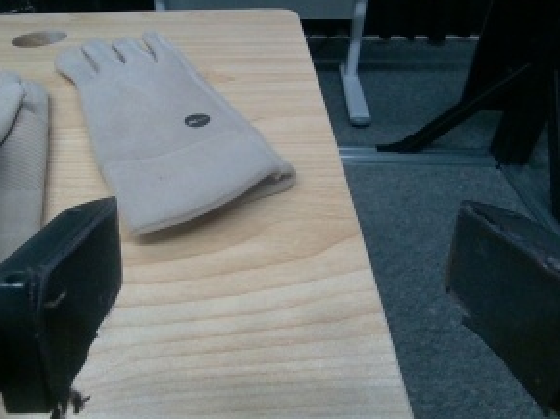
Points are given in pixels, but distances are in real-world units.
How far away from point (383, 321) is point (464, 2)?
213.7 centimetres

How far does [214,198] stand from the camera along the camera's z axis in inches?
6.99

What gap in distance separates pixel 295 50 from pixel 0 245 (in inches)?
10.97

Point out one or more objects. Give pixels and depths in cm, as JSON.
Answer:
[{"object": "dark oval label", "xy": [195, 122], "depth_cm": 23.3}]

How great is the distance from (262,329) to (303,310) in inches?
0.67

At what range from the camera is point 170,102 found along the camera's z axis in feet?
0.81

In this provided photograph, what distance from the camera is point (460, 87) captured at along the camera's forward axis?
1.77 meters

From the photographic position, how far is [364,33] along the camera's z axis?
6.618 feet

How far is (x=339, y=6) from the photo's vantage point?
5.048 feet

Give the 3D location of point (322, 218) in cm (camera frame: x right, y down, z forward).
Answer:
(1.9, 0.4, 19.4)

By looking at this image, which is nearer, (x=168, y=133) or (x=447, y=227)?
(x=168, y=133)

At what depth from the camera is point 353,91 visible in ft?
5.29

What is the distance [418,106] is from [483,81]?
42.0 centimetres

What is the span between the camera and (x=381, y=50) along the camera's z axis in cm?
208.6

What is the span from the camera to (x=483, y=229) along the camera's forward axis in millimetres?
85

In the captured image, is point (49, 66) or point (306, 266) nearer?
point (306, 266)

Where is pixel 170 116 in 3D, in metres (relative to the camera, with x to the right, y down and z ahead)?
(-0.064, -0.054, 0.238)

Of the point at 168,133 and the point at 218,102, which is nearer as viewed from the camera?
the point at 168,133
